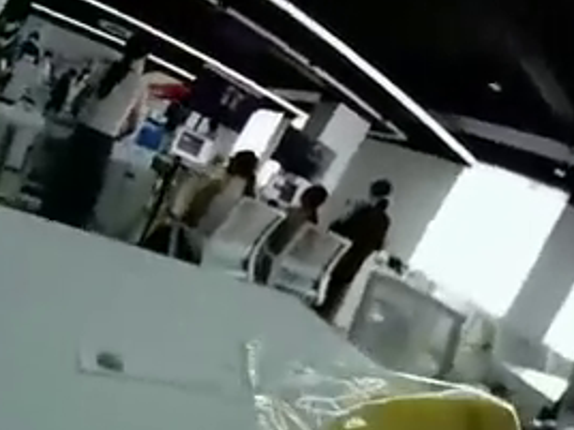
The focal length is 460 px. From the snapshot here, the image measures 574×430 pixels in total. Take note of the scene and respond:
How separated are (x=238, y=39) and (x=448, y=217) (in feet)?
11.901

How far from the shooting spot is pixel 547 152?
3.682 meters

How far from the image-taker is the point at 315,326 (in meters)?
1.071

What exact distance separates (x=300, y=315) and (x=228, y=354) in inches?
17.02

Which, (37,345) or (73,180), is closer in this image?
(37,345)

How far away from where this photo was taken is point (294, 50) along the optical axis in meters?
5.160

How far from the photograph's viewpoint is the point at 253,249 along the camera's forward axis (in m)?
2.829

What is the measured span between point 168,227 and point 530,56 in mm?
2640

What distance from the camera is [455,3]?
9.323 feet

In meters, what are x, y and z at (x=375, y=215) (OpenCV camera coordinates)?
(0.664, -0.001, 3.380)

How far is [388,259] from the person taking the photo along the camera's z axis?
4.453 m

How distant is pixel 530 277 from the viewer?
4122 millimetres

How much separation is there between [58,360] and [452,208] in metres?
5.092

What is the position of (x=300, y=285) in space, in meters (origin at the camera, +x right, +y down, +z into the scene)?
(0.095, 0.480, 3.075)

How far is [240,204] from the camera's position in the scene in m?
2.587

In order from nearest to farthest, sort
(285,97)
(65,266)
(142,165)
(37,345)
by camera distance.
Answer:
(37,345)
(65,266)
(142,165)
(285,97)

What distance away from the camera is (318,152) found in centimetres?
362.7

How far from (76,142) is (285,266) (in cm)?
160.0

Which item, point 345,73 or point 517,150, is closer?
point 517,150

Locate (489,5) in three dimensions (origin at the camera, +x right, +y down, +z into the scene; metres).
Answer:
(1.213, -1.501, 2.630)

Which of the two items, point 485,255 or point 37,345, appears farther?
point 485,255

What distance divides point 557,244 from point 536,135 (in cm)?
118.6

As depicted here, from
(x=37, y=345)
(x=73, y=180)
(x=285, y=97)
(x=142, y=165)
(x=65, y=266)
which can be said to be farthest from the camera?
(x=285, y=97)
